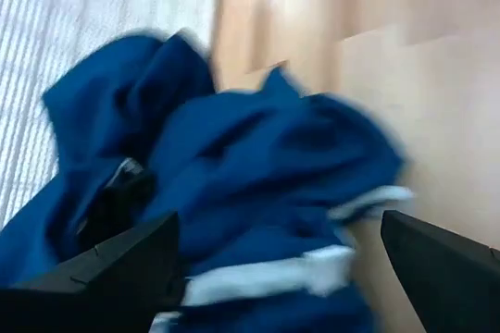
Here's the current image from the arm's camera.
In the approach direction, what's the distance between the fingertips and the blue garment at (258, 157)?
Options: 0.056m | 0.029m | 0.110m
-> 0.029m
